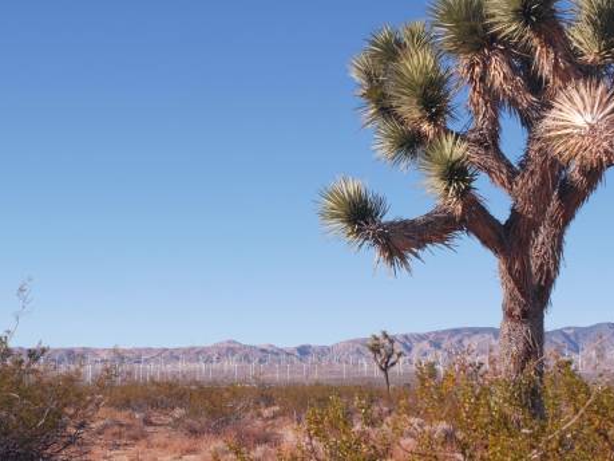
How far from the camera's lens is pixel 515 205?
12.2 m

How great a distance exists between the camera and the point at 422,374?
5.52 m

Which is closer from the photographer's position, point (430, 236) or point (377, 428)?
point (377, 428)

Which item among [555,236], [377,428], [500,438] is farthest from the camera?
[555,236]

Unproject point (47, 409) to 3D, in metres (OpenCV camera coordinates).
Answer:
(-2.86, 1.97, 9.42)

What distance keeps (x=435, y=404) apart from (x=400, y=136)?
8.62 meters

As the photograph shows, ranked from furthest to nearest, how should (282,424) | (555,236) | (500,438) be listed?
(282,424)
(555,236)
(500,438)

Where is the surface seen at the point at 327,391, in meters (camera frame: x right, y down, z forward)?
(0.62, 5.02, 26.85)

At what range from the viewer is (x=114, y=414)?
66.7ft

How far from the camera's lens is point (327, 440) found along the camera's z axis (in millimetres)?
5363

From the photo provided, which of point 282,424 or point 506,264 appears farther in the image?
point 282,424

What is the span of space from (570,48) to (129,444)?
10.3m

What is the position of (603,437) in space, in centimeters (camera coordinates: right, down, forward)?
(199, 139, 585)

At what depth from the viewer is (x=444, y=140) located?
41.0 feet

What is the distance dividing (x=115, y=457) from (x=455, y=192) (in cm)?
693

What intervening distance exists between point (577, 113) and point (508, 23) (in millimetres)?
2008

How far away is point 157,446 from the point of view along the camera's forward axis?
50.5ft

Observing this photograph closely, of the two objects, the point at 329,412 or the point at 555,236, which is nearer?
the point at 329,412

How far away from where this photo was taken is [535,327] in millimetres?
11877

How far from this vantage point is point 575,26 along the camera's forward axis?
12.6 metres

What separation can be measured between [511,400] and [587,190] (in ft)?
23.0

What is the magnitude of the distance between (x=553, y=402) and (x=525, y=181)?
684cm

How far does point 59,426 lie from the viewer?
32.3ft
